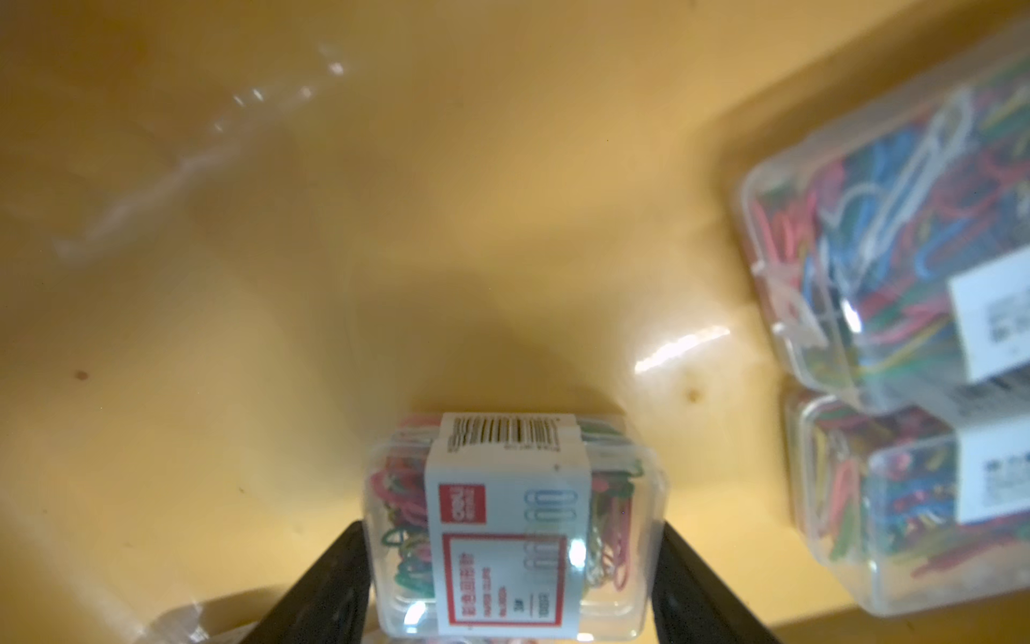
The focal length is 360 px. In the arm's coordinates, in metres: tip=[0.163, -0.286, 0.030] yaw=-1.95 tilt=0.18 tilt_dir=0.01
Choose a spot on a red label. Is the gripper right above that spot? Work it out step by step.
Red label: pixel (463, 499)
Where the gripper would land: (508, 532)
Gap right in the image ≈ -0.009 m
Gap up in the image ≈ 0.021 m
Image right, in the arm's axes = (cos(yaw), sin(yaw)) = (cos(-1.95), sin(-1.95)) = (-0.370, -0.929)
Image up, in the arm's axes = (-sin(yaw), cos(yaw)) = (0.929, -0.370)
Move = gap right × image right + gap up × image up = -0.009 × (-0.370, -0.929) + 0.021 × (0.929, -0.370) = (0.023, 0.001) m
New position = tip + move = (0.163, -0.286) + (0.023, 0.001) = (0.186, -0.285) m
Distance to move = √(0.023² + 0.001²) = 0.023 m
Lined up (within 0.02 m)? 0.023 ≥ 0.02, so no
